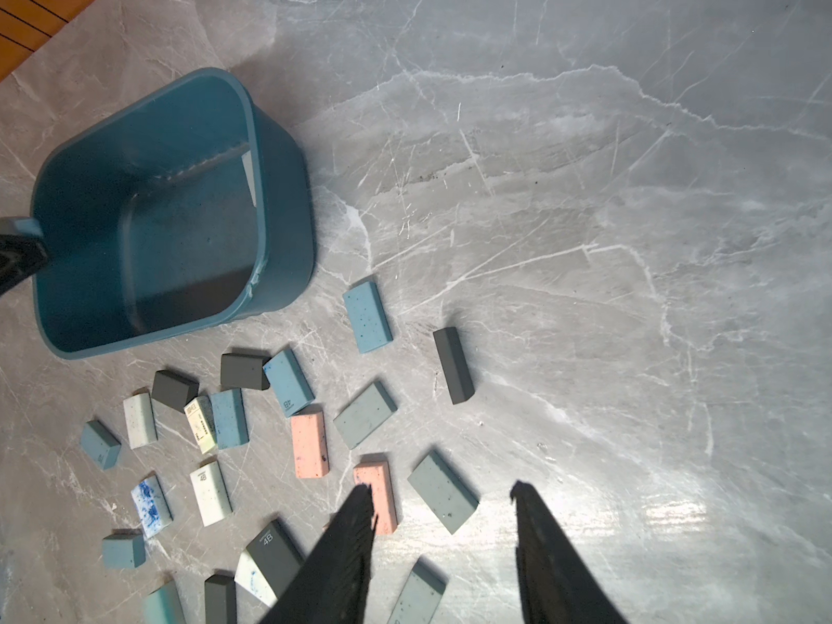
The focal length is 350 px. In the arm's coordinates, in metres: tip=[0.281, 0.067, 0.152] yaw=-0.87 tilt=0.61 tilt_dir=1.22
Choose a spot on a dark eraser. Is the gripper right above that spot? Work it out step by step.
Dark eraser: at (446, 336)
Going straight down, the gripper lands at: (516, 400)
Offset right in the image ~ -0.040 m
Offset up in the image ~ 0.039 m
Image right, in the arm's axes = (cos(yaw), sin(yaw)) = (cos(-0.87), sin(-0.87)) = (0.645, -0.764)
Image up, in the arm's axes = (-sin(yaw), cos(yaw)) = (0.764, 0.645)
Move = offset right * image right + offset up * image up = -0.040 * (0.645, -0.764) + 0.039 * (0.764, 0.645) = (0.004, 0.056) m
Goal = tip + move = (0.281, 0.067) + (0.004, 0.056) = (0.285, 0.123) m
Length of the move = sqrt(0.004**2 + 0.056**2) = 0.056 m
Lined up (within 0.02 m)? 0.056 >= 0.02, so no
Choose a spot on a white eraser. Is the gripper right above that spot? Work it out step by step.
White eraser: at (207, 477)
Going straight down, the gripper lands at: (516, 400)
Offset right in the image ~ -0.259 m
Offset up in the image ~ -0.077 m
Image right, in the arm's axes = (cos(yaw), sin(yaw)) = (cos(-0.87), sin(-0.87)) = (0.645, -0.764)
Image up, in the arm's axes = (-sin(yaw), cos(yaw)) = (0.764, 0.645)
Move = offset right * image right + offset up * image up = -0.259 * (0.645, -0.764) + (-0.077) * (0.764, 0.645) = (-0.226, 0.148) m
Goal = tip + move = (0.281, 0.067) + (-0.226, 0.148) = (0.055, 0.215) m
Length of the move = sqrt((-0.226)**2 + 0.148**2) = 0.270 m
Lined up (within 0.02 m)? 0.270 >= 0.02, so no
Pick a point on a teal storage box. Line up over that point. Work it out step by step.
Teal storage box: at (172, 206)
Going straight down, the gripper lands at: (516, 400)
Offset right in the image ~ -0.317 m
Offset up in the image ~ 0.147 m
Image right, in the arm's axes = (cos(yaw), sin(yaw)) = (cos(-0.87), sin(-0.87)) = (0.645, -0.764)
Image up, in the arm's axes = (-sin(yaw), cos(yaw)) = (0.764, 0.645)
Move = offset right * image right + offset up * image up = -0.317 * (0.645, -0.764) + 0.147 * (0.764, 0.645) = (-0.092, 0.337) m
Goal = tip + move = (0.281, 0.067) + (-0.092, 0.337) = (0.189, 0.404) m
Length of the move = sqrt((-0.092)**2 + 0.337**2) = 0.349 m
Lined up to begin with (within 0.02 m)? 0.349 >= 0.02, so no
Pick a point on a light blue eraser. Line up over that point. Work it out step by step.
Light blue eraser: at (369, 326)
Going straight down, the gripper lands at: (516, 400)
Offset right in the image ~ -0.103 m
Offset up in the image ~ 0.044 m
Image right, in the arm's axes = (cos(yaw), sin(yaw)) = (cos(-0.87), sin(-0.87)) = (0.645, -0.764)
Image up, in the arm's axes = (-sin(yaw), cos(yaw)) = (0.764, 0.645)
Move = offset right * image right + offset up * image up = -0.103 * (0.645, -0.764) + 0.044 * (0.764, 0.645) = (-0.033, 0.107) m
Goal = tip + move = (0.281, 0.067) + (-0.033, 0.107) = (0.248, 0.174) m
Length of the move = sqrt((-0.033)**2 + 0.107**2) = 0.112 m
Lined up to begin with (within 0.02 m)? 0.112 >= 0.02, so no
